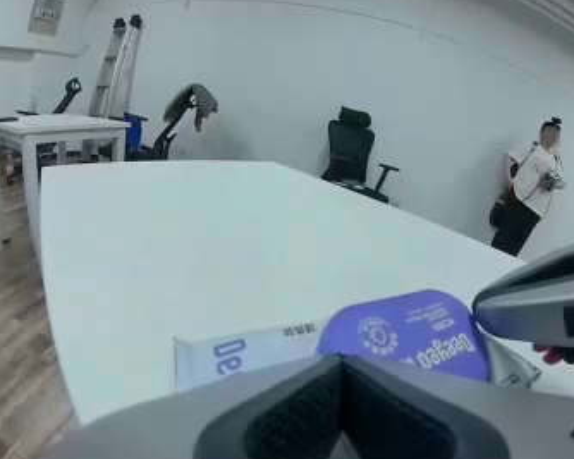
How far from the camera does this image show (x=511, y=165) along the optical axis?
6.443ft

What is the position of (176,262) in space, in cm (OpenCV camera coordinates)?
(-9.7, 2.8, 22.4)

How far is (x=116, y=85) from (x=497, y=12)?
14.566 feet

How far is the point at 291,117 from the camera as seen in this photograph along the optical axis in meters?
2.631

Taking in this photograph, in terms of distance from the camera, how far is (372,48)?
219.6 centimetres

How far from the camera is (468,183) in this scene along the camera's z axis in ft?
7.731

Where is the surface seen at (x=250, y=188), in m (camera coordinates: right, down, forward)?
(-0.071, -0.078, 0.494)

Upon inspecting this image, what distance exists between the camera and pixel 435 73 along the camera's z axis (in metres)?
2.098

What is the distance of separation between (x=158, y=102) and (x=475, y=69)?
359.0 centimetres

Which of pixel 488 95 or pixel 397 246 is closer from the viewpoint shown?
pixel 397 246

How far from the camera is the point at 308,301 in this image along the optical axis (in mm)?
208

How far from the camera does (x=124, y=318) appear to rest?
0.495 ft

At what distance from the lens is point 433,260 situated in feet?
1.106

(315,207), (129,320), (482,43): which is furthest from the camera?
(482,43)

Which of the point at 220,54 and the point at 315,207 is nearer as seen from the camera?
the point at 315,207

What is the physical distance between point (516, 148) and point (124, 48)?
4.715 meters

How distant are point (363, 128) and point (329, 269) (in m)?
2.532

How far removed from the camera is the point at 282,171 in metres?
0.722

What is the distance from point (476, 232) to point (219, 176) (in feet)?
10.050

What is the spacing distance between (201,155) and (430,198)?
8.725ft

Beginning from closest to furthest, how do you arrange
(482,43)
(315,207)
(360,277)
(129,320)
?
(129,320)
(360,277)
(315,207)
(482,43)

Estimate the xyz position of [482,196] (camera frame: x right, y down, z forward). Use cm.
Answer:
(214.4, -37.9, 235.9)

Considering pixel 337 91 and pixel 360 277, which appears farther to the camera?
pixel 337 91
